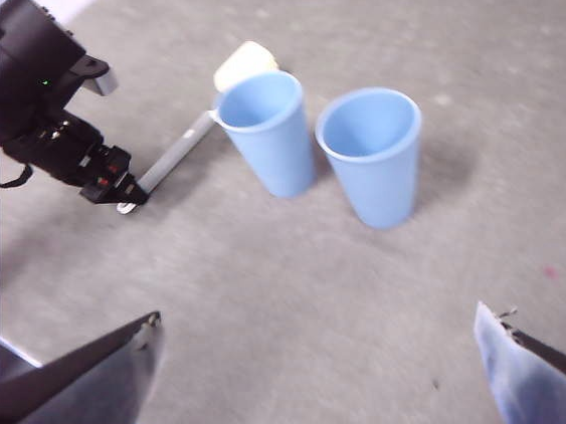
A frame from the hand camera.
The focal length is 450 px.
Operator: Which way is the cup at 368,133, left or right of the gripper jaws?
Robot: I'm going with right.
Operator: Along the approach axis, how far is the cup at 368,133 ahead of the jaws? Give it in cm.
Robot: 30.1 cm along the approach axis.
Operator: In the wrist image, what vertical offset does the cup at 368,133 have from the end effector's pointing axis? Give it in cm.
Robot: Target offset 1.2 cm up.
